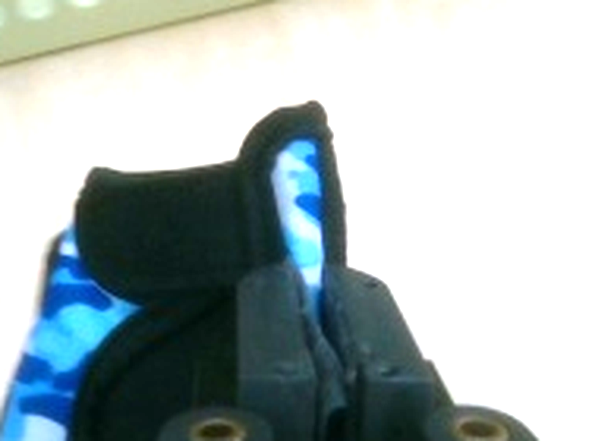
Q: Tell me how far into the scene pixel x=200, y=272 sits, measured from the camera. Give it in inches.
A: 5
